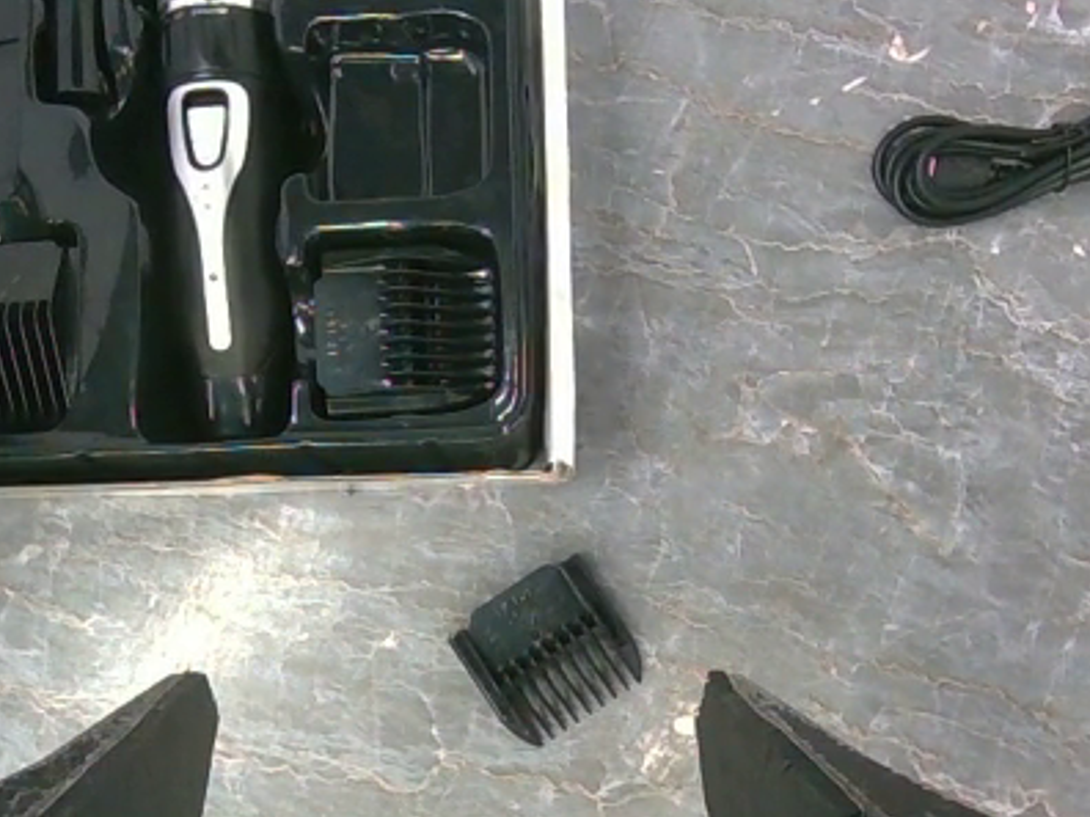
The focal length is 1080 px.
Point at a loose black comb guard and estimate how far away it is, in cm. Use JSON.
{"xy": [546, 647], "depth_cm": 33.9}
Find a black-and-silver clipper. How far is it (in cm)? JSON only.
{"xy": [205, 163], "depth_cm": 30.7}
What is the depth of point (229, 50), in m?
0.31
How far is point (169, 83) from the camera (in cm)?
31.1
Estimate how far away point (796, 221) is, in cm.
34.2
